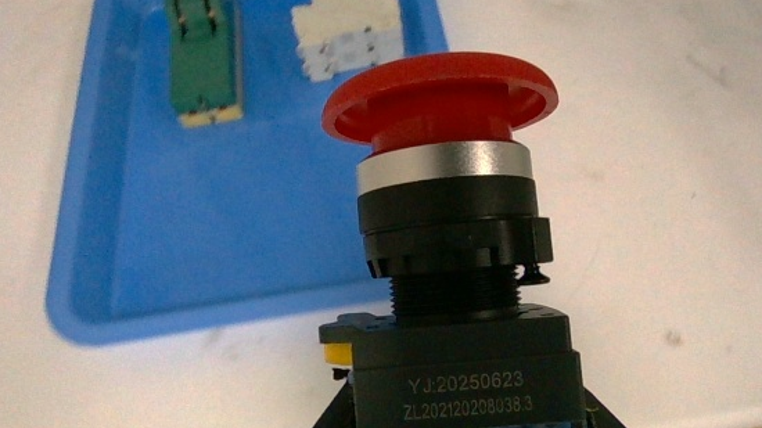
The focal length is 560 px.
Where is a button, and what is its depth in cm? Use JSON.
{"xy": [444, 272], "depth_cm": 7.8}
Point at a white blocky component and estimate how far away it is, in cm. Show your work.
Location: (337, 32)
Edge pixels: (295, 34), (401, 18)
Apparent size = sqrt((401 - 295)^2 + (34 - 18)^2) = 107 px
Real size ≈ 7.3 cm
Distance = focal length * real size / apparent size = 560 * 7.3 / 107 = 38.2 cm
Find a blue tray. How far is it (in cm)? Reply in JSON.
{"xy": [148, 258], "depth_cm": 34.7}
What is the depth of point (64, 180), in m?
0.340
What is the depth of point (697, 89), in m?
0.399
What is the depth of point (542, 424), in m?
0.076
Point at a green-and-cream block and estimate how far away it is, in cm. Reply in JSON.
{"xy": [201, 50], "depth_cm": 38.2}
